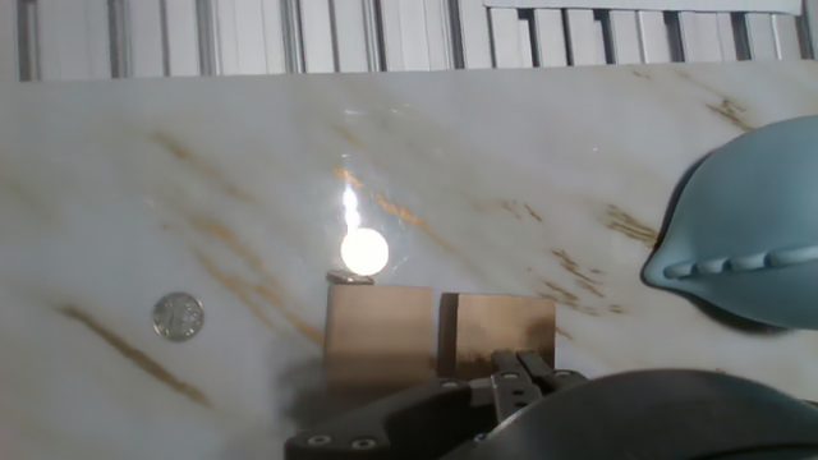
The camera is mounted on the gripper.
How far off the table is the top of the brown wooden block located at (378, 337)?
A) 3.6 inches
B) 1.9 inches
B

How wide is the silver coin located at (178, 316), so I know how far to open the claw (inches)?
1.0 inches

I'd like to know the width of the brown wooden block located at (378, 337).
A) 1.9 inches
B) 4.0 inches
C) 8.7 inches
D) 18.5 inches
A

